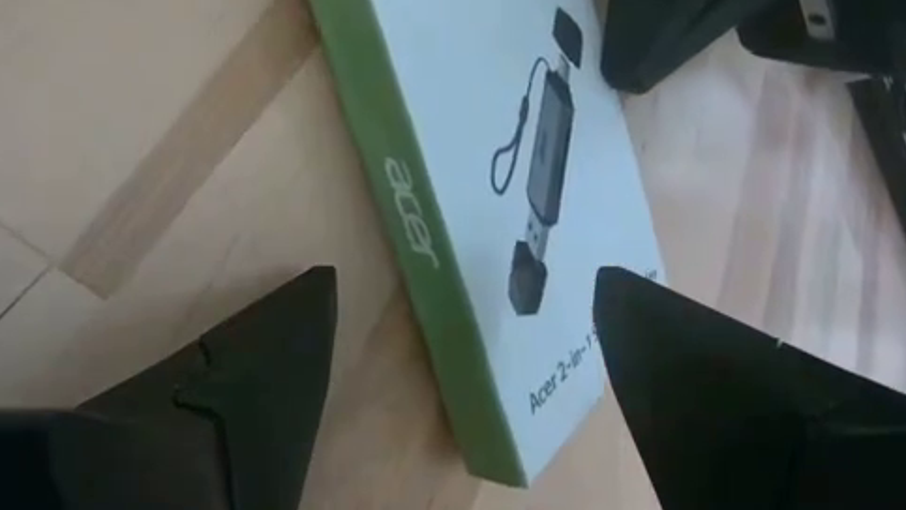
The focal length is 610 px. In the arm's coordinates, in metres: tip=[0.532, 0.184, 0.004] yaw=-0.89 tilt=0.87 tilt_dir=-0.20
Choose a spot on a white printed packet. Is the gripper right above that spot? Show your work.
White printed packet: pixel (494, 164)
Going straight down, the gripper lands at: (470, 287)
Error right in the picture ≈ 0.005 m
Error up in the picture ≈ 0.023 m
Picture right, in the arm's axes = (cos(yaw), sin(yaw)) = (cos(-0.89), sin(-0.89)) = (0.629, -0.777)
Picture up, in the arm's axes = (-sin(yaw), cos(yaw)) = (0.777, 0.629)
Move = error right * picture right + error up * picture up = 0.005 * (0.629, -0.777) + 0.023 * (0.777, 0.629) = (0.021, 0.011) m
Target = tip + move = (0.532, 0.184) + (0.021, 0.011) = (0.553, 0.195) m
Distance to move = sqrt(0.021^2 + 0.011^2) = 0.024 m
Lined up (within 0.02 m)? 0.024 >= 0.02, so no
